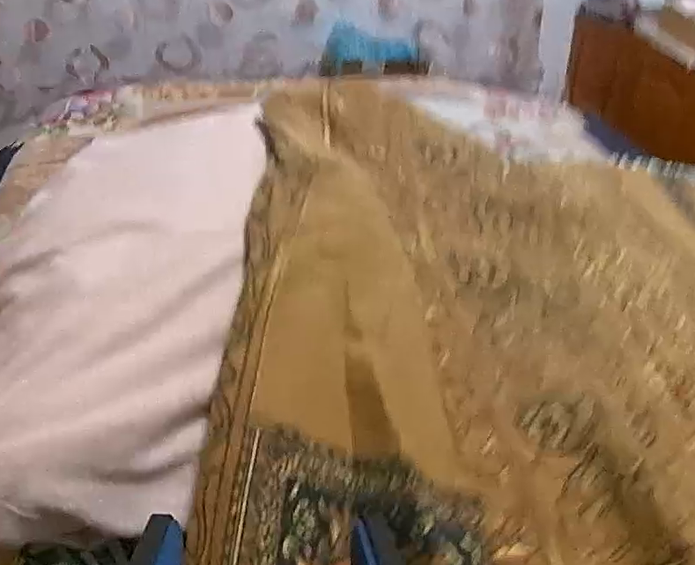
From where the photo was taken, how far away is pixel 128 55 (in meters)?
1.712

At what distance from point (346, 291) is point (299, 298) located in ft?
0.065

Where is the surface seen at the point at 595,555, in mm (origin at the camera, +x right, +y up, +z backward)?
(78, -76, -137)

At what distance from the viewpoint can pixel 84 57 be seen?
1.674 m

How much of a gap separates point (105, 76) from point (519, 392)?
1.967 metres

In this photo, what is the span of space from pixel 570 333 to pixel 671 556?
9.6 cm

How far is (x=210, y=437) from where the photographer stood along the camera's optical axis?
133mm

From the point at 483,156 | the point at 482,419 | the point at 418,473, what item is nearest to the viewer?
the point at 418,473

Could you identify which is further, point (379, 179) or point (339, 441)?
point (379, 179)

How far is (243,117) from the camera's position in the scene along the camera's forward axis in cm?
27.2

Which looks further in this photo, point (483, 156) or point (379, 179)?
point (483, 156)

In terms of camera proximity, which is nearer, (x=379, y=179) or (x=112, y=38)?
(x=379, y=179)

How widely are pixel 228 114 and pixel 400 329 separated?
6.51 inches

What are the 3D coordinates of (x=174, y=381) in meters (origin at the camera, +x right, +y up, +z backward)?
(-0.049, -0.027, -0.147)

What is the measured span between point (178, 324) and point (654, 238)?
0.266m

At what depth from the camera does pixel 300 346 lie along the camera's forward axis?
0.160 meters

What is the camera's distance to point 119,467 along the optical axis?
0.427 feet

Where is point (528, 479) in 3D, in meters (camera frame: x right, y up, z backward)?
(0.057, -0.057, -0.153)

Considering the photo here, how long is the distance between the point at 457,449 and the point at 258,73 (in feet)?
6.299

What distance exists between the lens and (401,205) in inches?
8.63

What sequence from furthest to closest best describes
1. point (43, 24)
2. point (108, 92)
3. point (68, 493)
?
point (43, 24) > point (108, 92) > point (68, 493)

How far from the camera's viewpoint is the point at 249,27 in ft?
5.768

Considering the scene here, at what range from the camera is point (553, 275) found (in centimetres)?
23.0
